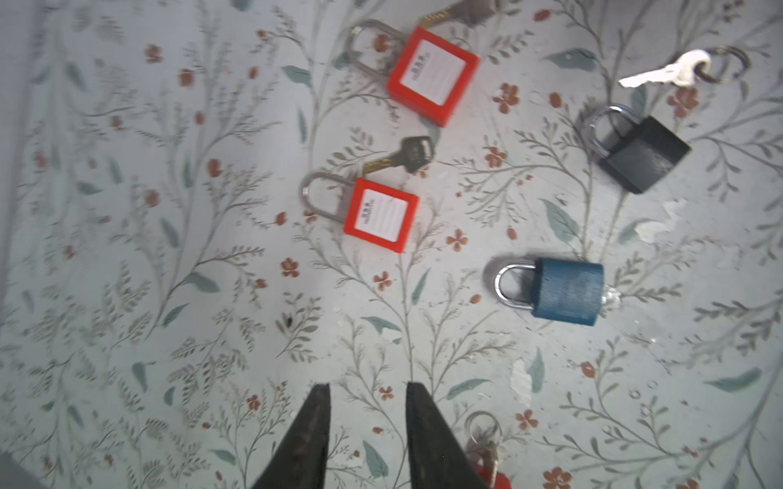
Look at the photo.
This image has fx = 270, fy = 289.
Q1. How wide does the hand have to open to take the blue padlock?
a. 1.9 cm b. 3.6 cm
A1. b. 3.6 cm

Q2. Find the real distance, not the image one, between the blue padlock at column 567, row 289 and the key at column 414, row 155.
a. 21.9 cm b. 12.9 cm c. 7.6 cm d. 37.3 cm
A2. b. 12.9 cm

